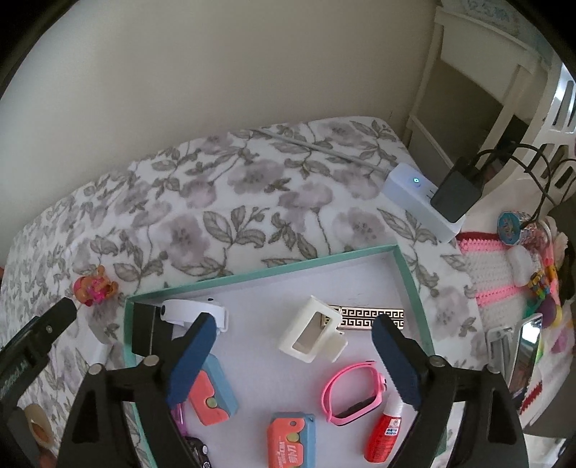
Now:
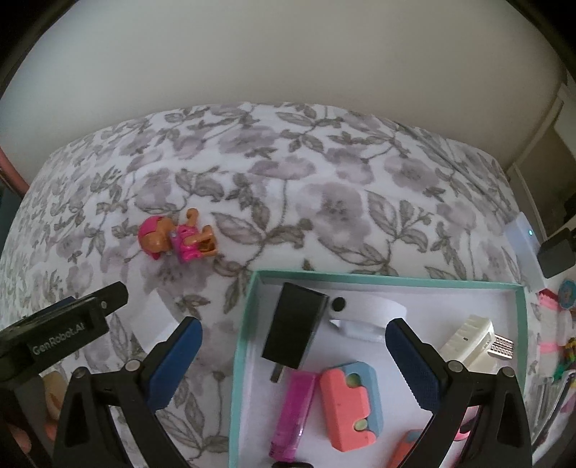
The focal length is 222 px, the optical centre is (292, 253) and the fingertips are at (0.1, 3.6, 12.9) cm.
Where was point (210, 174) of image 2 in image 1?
[108, 236]
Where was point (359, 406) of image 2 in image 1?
[203, 386]
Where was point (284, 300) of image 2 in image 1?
[135, 314]
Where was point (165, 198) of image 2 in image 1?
[88, 261]
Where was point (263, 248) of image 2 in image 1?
[140, 281]
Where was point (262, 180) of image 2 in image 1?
[135, 231]
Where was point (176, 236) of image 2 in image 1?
[90, 287]
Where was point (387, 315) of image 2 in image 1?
[191, 313]
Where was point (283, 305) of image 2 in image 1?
[135, 318]
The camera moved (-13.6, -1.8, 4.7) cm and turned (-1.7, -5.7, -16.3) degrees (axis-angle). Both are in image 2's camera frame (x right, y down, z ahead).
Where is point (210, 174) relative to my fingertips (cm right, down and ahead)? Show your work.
Match in image 1: (108, 236)
Lens distortion: too large to triangulate
Depth ≈ 21.0 cm
Right of the camera ≈ -8.5 cm
Down from the camera ≈ -8.3 cm
From the fingertips = (right, down, depth) − fingertips = (-8.5, -8.3, 21.0) − (0.1, 3.6, 12.9) = (-8.6, -11.9, 8.1) cm
Between the fingers? no
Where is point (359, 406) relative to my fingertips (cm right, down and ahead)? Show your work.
Match in image 1: (203, 386)
Lens distortion: too large to triangulate
Depth ≈ 12.0 cm
Right of the camera ≈ 4.6 cm
Down from the camera ≈ 10.4 cm
From the fingertips = (right, down, depth) − fingertips = (4.6, 10.4, 12.0) − (0.1, 3.6, 12.9) = (4.5, 6.8, -0.9) cm
Between the fingers? no
